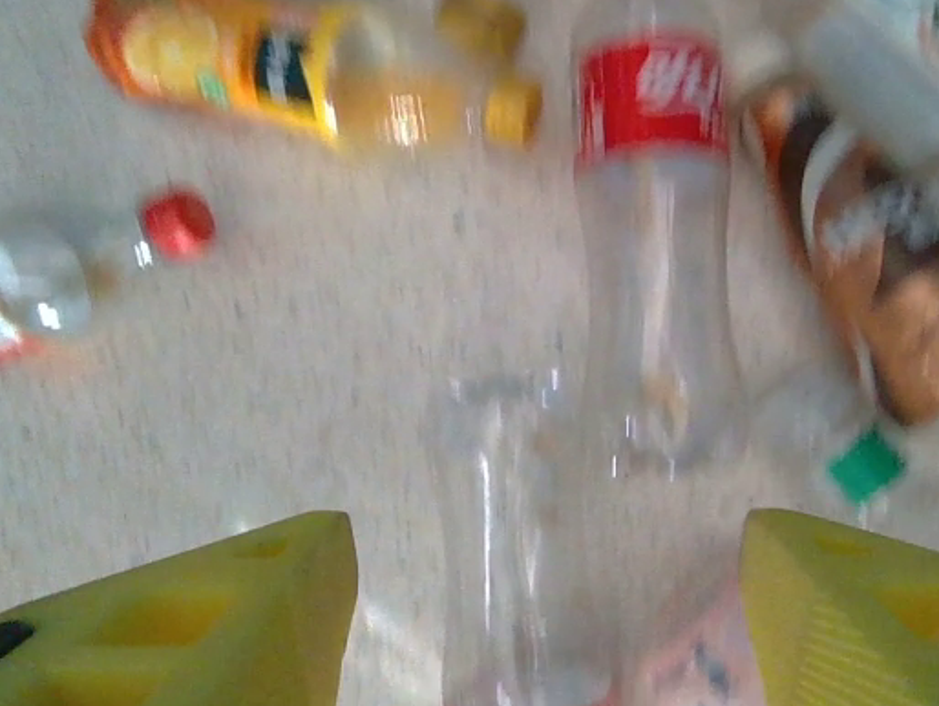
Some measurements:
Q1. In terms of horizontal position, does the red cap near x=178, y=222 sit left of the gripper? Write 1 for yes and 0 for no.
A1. 1

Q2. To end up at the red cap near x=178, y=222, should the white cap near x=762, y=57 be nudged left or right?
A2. left

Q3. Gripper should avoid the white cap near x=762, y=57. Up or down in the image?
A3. down

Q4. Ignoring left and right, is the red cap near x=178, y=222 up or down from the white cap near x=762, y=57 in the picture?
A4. down

